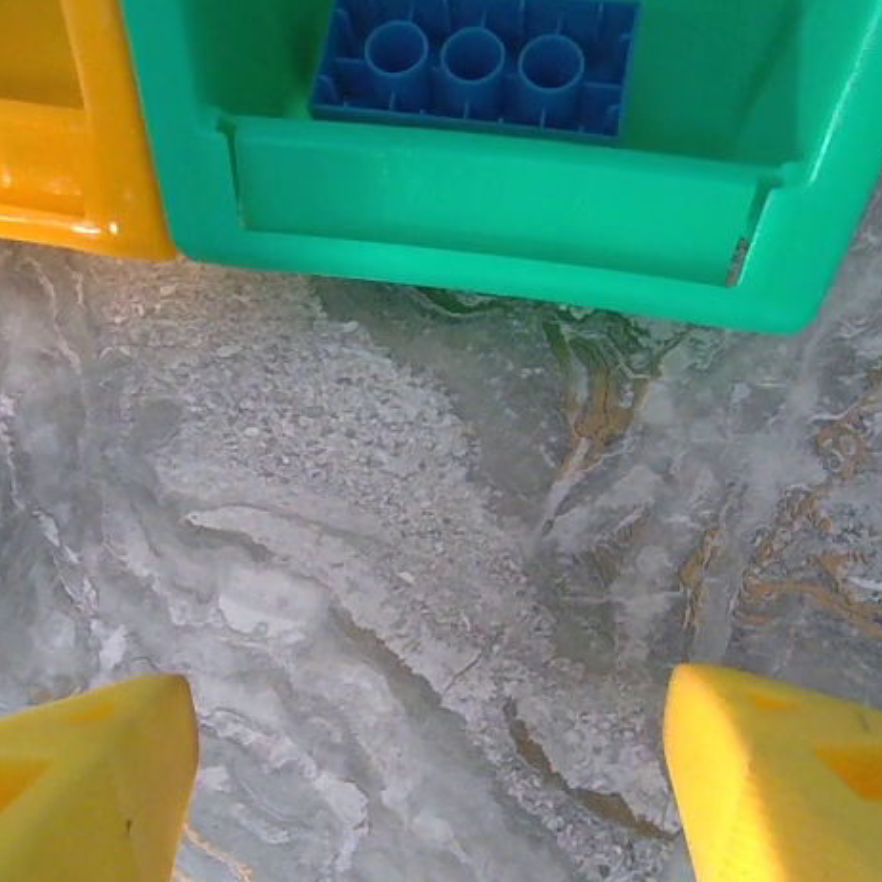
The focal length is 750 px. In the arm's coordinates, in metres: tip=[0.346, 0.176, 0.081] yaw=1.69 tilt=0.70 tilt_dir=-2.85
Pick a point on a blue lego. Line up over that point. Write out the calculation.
Blue lego: at (474, 62)
Spot straight below the gripper: (472, 668)
Error right in the picture ≈ 0.007 m
Error up in the picture ≈ 0.124 m
Picture right, in the arm's axes = (cos(yaw), sin(yaw)) = (cos(1.69), sin(1.69)) = (-0.119, 0.993)
Picture up, in the arm's axes = (-sin(yaw), cos(yaw)) = (-0.993, -0.119)
Move = error right * picture right + error up * picture up = 0.007 * (-0.119, 0.993) + 0.124 * (-0.993, -0.119) = (-0.124, -0.008) m
New position = tip + move = (0.346, 0.176) + (-0.124, -0.008) = (0.222, 0.168) m
Distance to move = sqrt((-0.124)^2 + (-0.008)^2) = 0.124 m
Already lined up (within 0.02 m)? 0.124 >= 0.02, so no
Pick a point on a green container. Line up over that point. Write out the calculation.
Green container: at (497, 205)
Spot straight below the gripper: (472, 668)
Error right in the picture ≈ 0.011 m
Error up in the picture ≈ 0.080 m
Picture right, in the arm's axes = (cos(yaw), sin(yaw)) = (cos(1.69), sin(1.69)) = (-0.119, 0.993)
Picture up, in the arm's axes = (-sin(yaw), cos(yaw)) = (-0.993, -0.119)
Move = error right * picture right + error up * picture up = 0.011 * (-0.119, 0.993) + 0.080 * (-0.993, -0.119) = (-0.081, 0.001) m
New position = tip + move = (0.346, 0.176) + (-0.081, 0.001) = (0.265, 0.177) m
Distance to move = sqrt((-0.081)^2 + 0.001^2) = 0.081 m
Already lined up (within 0.02 m)? 0.081 >= 0.02, so no
